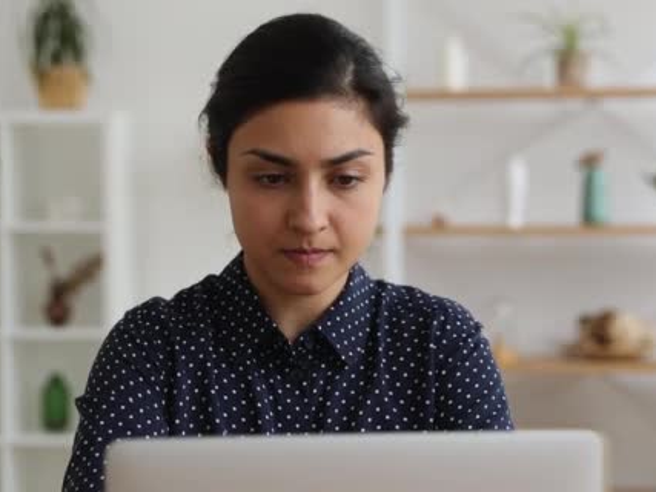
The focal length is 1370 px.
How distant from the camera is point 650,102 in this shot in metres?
4.29

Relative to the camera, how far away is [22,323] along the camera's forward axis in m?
4.34

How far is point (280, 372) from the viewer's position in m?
1.46

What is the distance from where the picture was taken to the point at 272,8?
4.38 m

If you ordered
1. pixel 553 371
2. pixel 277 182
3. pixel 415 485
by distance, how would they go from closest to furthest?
pixel 415 485 → pixel 277 182 → pixel 553 371

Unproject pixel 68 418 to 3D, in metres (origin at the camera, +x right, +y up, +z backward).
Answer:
(-0.80, -0.53, -4.22)

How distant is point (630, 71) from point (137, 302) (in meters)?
1.73

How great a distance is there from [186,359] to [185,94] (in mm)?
3014

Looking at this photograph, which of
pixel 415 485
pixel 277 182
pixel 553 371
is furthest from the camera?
pixel 553 371

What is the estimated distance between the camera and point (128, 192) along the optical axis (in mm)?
4328

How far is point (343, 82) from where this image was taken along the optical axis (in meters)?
1.39

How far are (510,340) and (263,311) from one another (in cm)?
289

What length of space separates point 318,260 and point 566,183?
9.98ft

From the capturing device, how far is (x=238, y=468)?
0.92 m

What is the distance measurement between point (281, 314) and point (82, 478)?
300 millimetres

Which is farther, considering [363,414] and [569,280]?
[569,280]

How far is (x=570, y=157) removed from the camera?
4.30 m

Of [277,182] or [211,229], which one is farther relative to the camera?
[211,229]

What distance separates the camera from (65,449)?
4.25 meters

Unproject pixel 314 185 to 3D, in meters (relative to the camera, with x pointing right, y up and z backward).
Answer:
(-0.01, 0.06, -1.32)

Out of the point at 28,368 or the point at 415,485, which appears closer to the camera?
the point at 415,485

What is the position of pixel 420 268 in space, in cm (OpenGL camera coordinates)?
(29, -7, -439)

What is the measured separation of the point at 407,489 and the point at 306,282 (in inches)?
19.5
